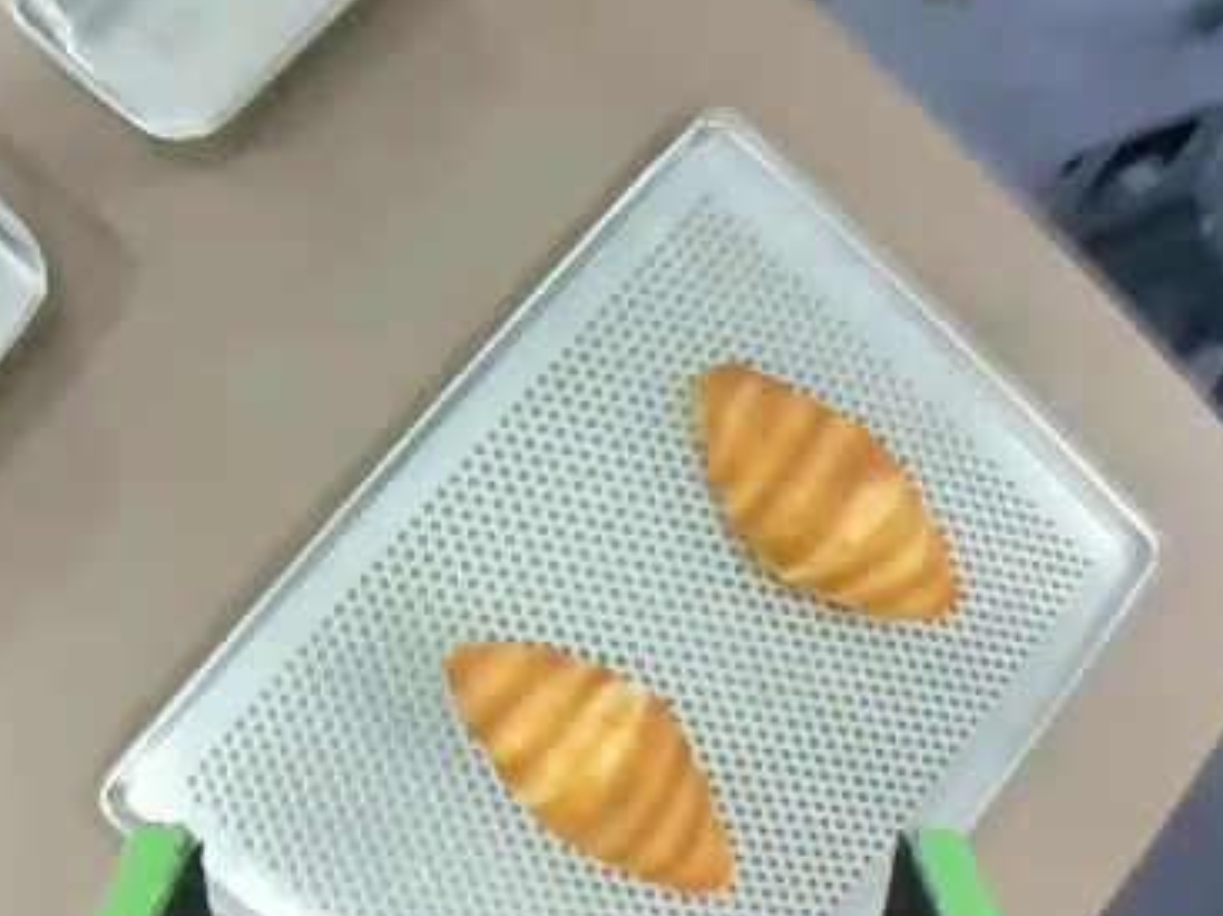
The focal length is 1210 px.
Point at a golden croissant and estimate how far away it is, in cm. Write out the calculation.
Pixel: (589, 750)
Edge pixels: (445, 658), (726, 846)
Size in pixels = √((726 − 445)² + (846 − 658)²) = 338 px
Actual size ≈ 14.0 cm
Depth = focal length × actual size / size in pixels = 1210 × 14.0 / 338 = 50.1 cm
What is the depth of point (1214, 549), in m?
0.558
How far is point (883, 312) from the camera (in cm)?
53.8
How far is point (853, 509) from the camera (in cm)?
48.0
